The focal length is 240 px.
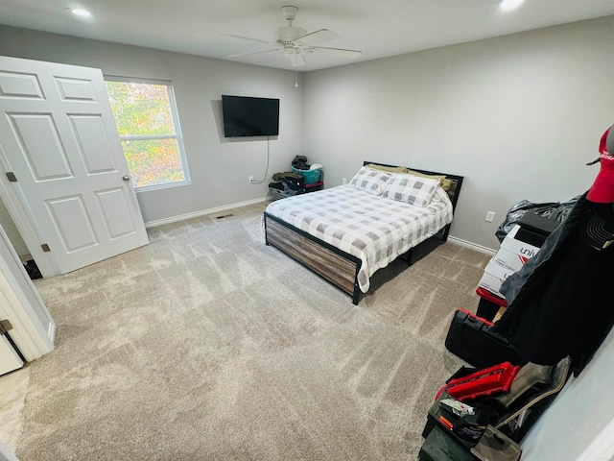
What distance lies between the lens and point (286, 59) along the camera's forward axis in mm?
3584

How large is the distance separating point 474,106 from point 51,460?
4421mm

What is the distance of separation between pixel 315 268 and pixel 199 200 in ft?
8.50

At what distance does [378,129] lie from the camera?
3777mm

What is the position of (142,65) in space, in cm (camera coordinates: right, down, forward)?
(-208, -208, 305)

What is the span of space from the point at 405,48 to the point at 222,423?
403 centimetres

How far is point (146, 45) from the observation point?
295 centimetres

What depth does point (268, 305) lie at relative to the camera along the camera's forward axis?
85.8 inches

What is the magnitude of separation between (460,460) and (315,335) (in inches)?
40.9

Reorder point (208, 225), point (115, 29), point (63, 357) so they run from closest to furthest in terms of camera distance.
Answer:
point (63, 357) < point (115, 29) < point (208, 225)

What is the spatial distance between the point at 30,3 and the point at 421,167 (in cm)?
415

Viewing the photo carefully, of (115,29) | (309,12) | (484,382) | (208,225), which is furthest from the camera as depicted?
(208,225)

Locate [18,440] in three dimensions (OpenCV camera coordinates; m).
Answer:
(-1.49, 1.08, 1.25)

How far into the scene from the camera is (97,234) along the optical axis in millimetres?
2770

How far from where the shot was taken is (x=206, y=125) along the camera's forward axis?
3.77 metres

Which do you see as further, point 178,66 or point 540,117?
point 178,66

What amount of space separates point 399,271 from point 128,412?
250cm

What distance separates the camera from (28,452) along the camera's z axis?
120cm

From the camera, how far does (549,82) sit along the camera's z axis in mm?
2338

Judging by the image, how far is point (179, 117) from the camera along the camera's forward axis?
350 centimetres

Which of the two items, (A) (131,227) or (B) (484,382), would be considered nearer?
(B) (484,382)

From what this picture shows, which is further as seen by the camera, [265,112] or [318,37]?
[265,112]

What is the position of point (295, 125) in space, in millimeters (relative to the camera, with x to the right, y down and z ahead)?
(-240, -2102, 4844)
